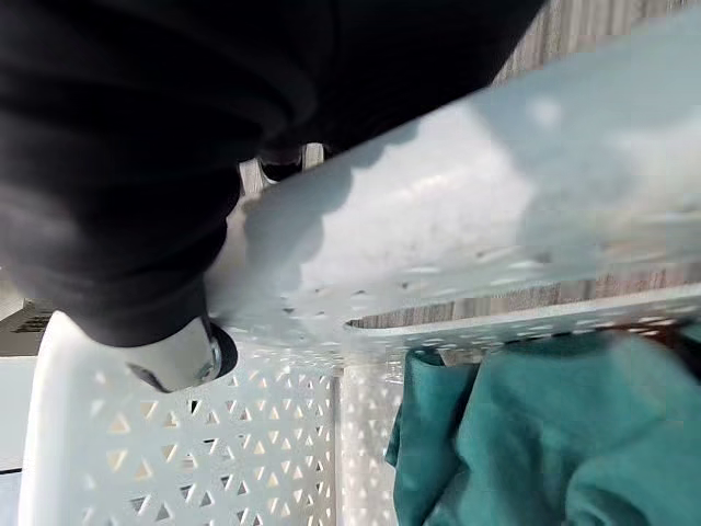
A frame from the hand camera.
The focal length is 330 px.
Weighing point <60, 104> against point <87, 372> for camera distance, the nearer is point <60, 104>.
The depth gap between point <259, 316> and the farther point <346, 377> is 14.6 centimetres.
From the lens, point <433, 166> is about 5.6 centimetres away.
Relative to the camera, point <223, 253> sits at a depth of 8.1 centimetres.
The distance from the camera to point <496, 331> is 15.0 centimetres.
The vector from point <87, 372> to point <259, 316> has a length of 5.3 centimetres.
